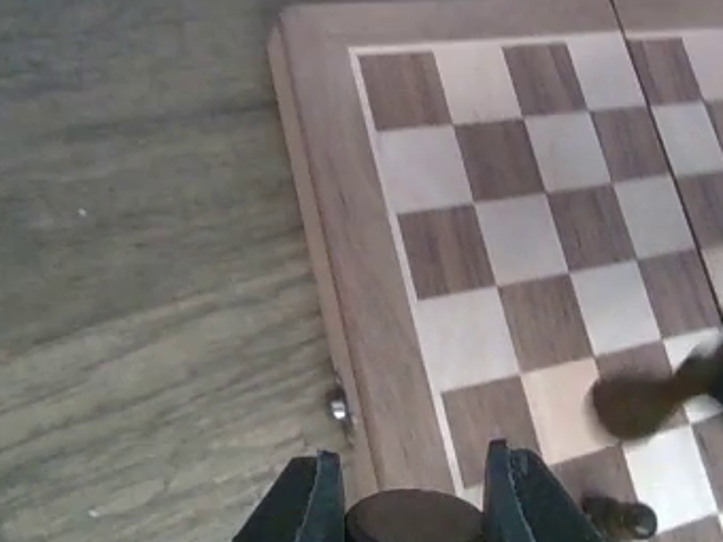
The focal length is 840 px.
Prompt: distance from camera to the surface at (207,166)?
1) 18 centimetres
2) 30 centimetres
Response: 2

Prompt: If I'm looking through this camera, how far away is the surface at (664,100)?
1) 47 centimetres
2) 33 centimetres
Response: 2

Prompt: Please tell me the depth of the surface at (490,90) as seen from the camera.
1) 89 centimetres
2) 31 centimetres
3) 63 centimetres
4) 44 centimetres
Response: 2

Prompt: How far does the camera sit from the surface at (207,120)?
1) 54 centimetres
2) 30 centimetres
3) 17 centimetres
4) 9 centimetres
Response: 2

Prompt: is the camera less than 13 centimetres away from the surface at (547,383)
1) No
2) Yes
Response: 1

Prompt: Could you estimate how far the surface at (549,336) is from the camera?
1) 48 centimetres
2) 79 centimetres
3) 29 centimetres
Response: 3

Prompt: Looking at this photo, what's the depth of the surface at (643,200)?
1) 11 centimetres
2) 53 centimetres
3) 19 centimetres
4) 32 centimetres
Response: 4

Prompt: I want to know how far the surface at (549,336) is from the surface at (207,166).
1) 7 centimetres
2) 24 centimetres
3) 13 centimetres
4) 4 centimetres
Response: 3

